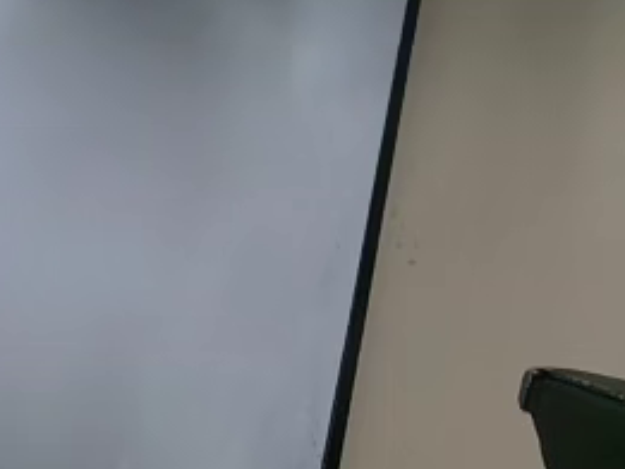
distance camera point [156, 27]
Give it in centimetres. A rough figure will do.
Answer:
It's 21 cm away.
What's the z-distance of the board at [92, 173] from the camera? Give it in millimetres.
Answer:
Roughly 188 mm.
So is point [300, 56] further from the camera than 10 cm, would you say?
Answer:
Yes
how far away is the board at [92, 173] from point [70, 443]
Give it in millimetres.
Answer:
About 57 mm.
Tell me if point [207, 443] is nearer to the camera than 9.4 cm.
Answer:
No
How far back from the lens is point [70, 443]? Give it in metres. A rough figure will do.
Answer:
I'd say 0.16 m.
